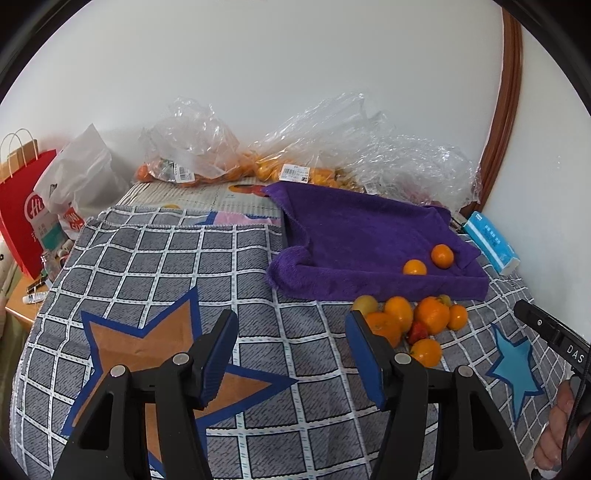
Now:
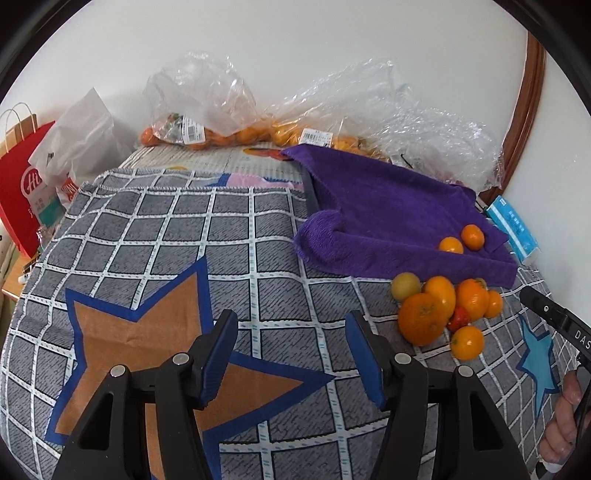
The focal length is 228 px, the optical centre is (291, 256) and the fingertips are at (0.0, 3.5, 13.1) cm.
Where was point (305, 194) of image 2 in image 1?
[281, 229]
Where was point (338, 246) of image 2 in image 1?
[300, 277]
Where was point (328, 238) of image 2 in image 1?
[293, 271]
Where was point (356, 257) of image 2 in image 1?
[318, 285]
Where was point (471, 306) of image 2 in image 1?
[429, 321]
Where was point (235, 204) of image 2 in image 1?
[220, 240]
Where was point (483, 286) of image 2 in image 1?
[443, 302]
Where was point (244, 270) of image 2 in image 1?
[227, 298]
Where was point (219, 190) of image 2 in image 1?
[207, 228]
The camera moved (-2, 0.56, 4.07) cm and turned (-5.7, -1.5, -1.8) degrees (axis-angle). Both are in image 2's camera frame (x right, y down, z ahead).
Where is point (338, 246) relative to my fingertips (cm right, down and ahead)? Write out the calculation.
Match in image 1: (300, 277)
Lens distortion: small
Corrected for the turn = (300, 277) rotated by (5.7, 1.5, 1.8) degrees = (306, 255)
Disparity in x = 306 - 338 = -32 px
Pixels from centre = 306 - 291 = 15 px
Depth = (focal length * move right - pixels from centre * move ahead) / disparity = (228 * (-2) - 15 * 4.07) / (-32) = (-456 - 61.05) / (-32) = -517.05 / (-32) = 16.2 cm
Right of the camera = (x - centre x) * depth / focal length = (338 - 291) * 16.2 / 228 = 3.3 cm
Down from the camera = (y - centre y) * depth / focal length = (246 - 256) * 16.2 / 228 = -0.7 cm
From the fingertips = (right, down, depth) - fingertips = (3.3, -0.7, 16.2) - (0.0, 3.5, 13.1) = (3.3, -4.2, 3.1) cm
Between the fingers? no
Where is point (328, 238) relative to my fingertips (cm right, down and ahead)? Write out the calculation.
Match in image 1: (293, 271)
Lens distortion: small
Corrected for the turn = (293, 271) rotated by (5.7, 1.5, 1.8) degrees = (299, 248)
Disparity in x = 299 - 328 = -29 px
Pixels from centre = 299 - 291 = 8 px
Depth = (focal length * move right - pixels from centre * move ahead) / disparity = (228 * (-2) - 8 * 4.07) / (-29) = (-456 - 32.56) / (-29) = -488.56 / (-29) = 16.8 cm
Right of the camera = (x - centre x) * depth / focal length = (328 - 291) * 16.8 / 228 = 2.7 cm
Down from the camera = (y - centre y) * depth / focal length = (238 - 256) * 16.8 / 228 = -1.3 cm
From the fingertips = (right, down, depth) - fingertips = (2.7, -1.3, 16.8) - (0.0, 3.5, 13.1) = (2.7, -4.8, 3.7) cm
Between the fingers? no
